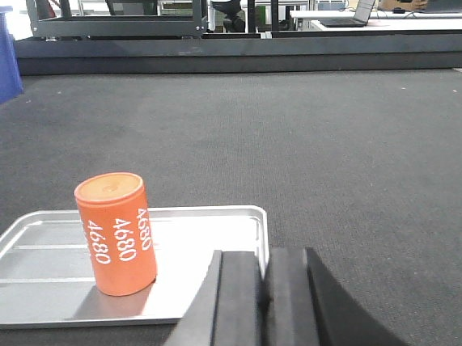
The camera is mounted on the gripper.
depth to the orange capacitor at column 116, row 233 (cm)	27.4
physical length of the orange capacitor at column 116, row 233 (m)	0.091
